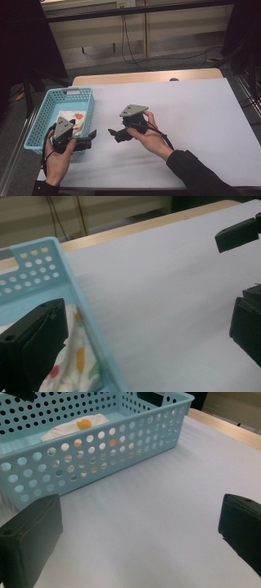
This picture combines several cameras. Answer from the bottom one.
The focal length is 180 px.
Estimate depth: the basket seen at (86,460).
=> The depth is 21.9 cm.
Based on this photo, what's the distance between the basket seen at (86,460) and the spot at pixel (55,460)?
=> Roughly 3.7 cm.
Report the depth value at the spot at pixel (107,529).
=> Looks like 20.0 cm.
How far is the spot at pixel (67,474) from where the picture was taken?
=> Looks like 21.5 cm.
